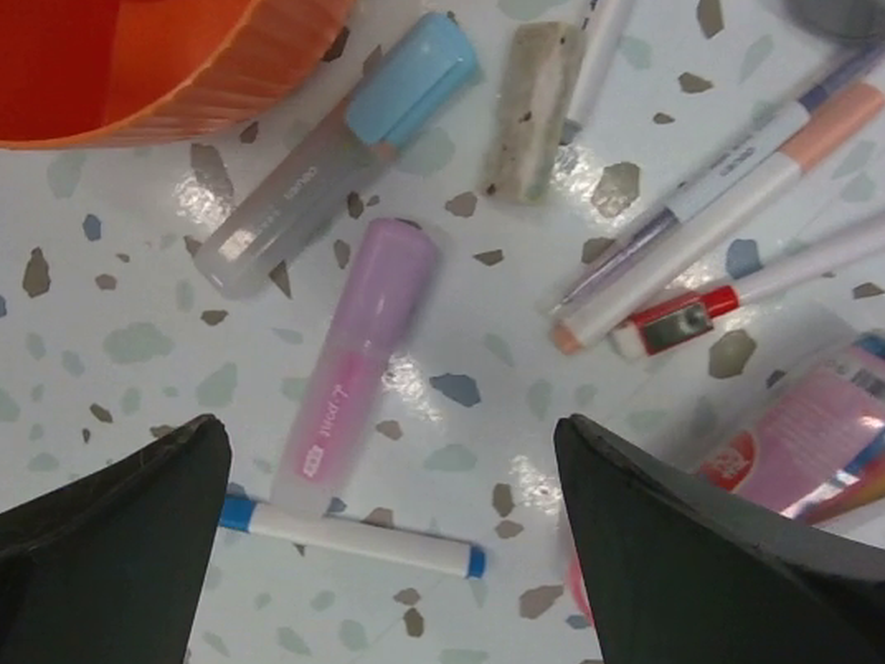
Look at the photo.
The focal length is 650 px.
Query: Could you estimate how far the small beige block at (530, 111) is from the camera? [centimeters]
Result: Approximately 19.8cm
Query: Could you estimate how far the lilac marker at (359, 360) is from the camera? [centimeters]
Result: Approximately 22.6cm
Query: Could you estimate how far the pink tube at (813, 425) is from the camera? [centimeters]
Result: Approximately 19.4cm
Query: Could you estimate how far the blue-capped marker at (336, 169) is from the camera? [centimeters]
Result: Approximately 21.4cm
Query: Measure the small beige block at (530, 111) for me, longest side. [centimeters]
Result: Approximately 5.4cm
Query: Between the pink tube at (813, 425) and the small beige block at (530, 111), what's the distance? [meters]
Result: Approximately 0.128m
